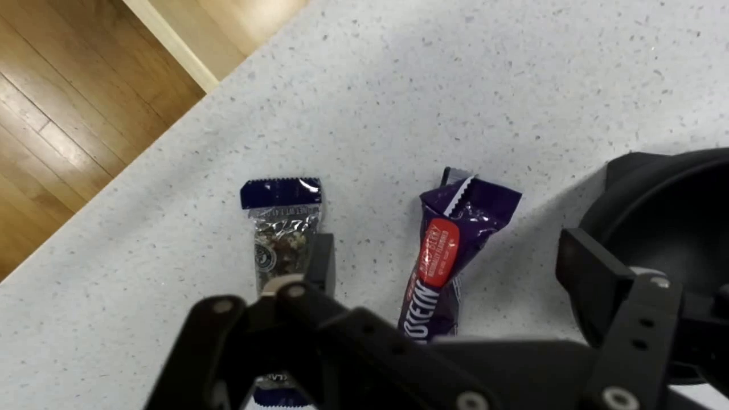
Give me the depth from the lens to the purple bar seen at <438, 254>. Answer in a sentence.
In camera coordinates, the purple bar seen at <438, 254> has a depth of 22.2cm.

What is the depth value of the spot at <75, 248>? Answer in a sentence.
The camera sees the spot at <75, 248> at a depth of 25.5cm.

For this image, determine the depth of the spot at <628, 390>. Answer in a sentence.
From where the picture was taken, the spot at <628, 390> is about 7.0cm away.

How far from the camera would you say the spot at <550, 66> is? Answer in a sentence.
From where the picture was taken, the spot at <550, 66> is about 21.1cm away.

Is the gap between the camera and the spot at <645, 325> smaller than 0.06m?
No

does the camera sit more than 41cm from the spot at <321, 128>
No

